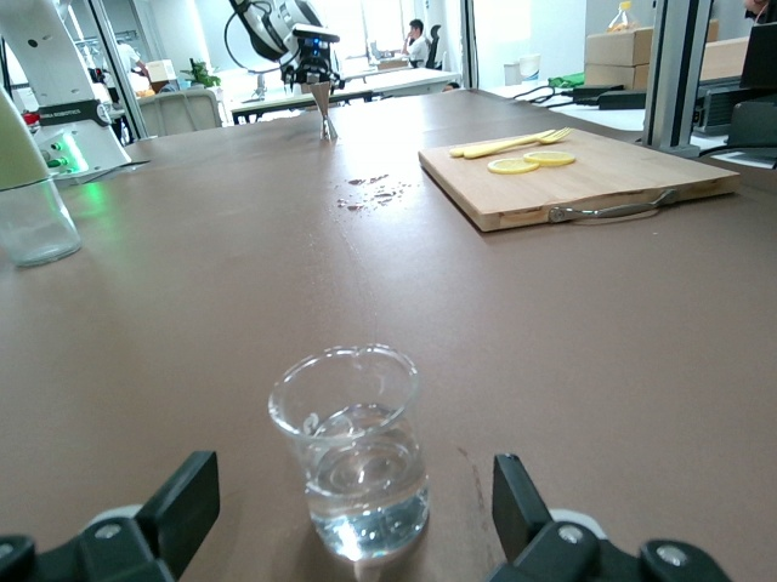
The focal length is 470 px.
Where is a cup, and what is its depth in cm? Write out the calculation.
Location: (39, 235)
Edge pixels: (26, 186), (45, 262)
Size in pixels = sqrt((45 - 26)^2 + (262 - 186)^2) = 78 px
Physical size ≈ 8.2 cm
Depth = focal length * physical size / size in pixels = 470 * 8.2 / 78 = 49.4 cm
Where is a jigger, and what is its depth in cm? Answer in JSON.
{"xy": [319, 90], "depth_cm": 95.1}
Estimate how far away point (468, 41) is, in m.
1.573
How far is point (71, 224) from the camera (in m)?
0.529
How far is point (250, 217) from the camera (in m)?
0.558
